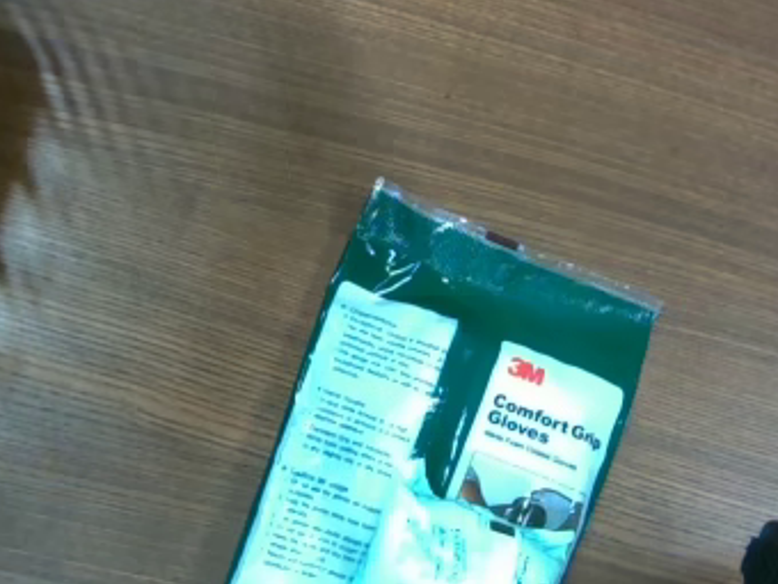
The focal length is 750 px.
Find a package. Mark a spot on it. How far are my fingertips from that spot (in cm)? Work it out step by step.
Where the fingertips would meet: pixel (352, 569), depth ≈ 9.5 cm
Package: pixel (465, 383), depth ≈ 30.0 cm
Ahead = object depth − fingertip depth = 30.0 − 9.5 = 20.5 cm
Right of the fingertips ≈ 4.3 cm
Down from the fingertips ≈ -0.3 cm
Total distance = √(ahead² + right² + down²) = √(20.5² + 4.3² + (-0.3)²) = 20.9 cm
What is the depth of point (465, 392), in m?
0.299
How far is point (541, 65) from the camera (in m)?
0.339
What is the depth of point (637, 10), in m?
0.350
